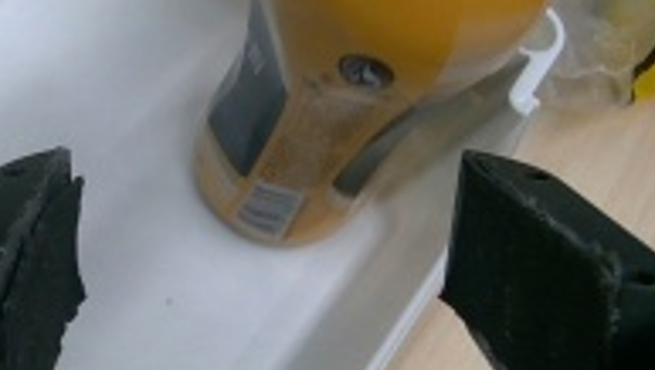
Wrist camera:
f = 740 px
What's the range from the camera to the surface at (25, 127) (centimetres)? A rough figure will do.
About 24 centimetres
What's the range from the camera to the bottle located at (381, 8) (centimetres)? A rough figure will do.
About 14 centimetres
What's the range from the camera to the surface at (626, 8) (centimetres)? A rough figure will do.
About 28 centimetres
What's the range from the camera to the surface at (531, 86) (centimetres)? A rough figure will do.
About 20 centimetres
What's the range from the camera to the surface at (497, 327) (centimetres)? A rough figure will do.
About 10 centimetres
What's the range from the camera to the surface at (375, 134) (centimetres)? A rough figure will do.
About 18 centimetres
